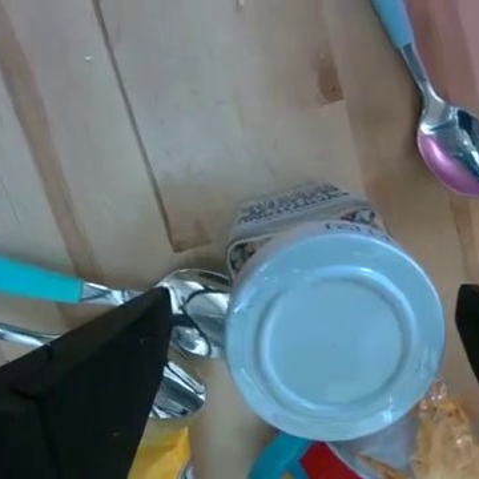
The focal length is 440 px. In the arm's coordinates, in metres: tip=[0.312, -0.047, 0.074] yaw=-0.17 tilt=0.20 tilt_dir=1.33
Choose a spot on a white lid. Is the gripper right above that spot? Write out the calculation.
White lid: at (337, 326)
Spot straight below the gripper: (325, 310)
Error right in the picture ≈ 0.000 m
Error up in the picture ≈ 0.004 m
Picture right, in the arm's axes = (cos(yaw), sin(yaw)) = (cos(-0.17), sin(-0.17)) = (0.986, -0.169)
Picture up, in the arm's axes = (-sin(yaw), cos(yaw)) = (0.169, 0.986)
Move = error right × picture right + error up × picture up = 0.000 × (0.986, -0.169) + 0.004 × (0.169, 0.986) = (0.001, 0.004) m
Goal = tip + move = (0.312, -0.047) + (0.001, 0.004) = (0.313, -0.043) m
Length of the move = √(0.001² + 0.004²) = 0.004 m
Lined up (within 0.02 m)? 0.004 < 0.02, so yes
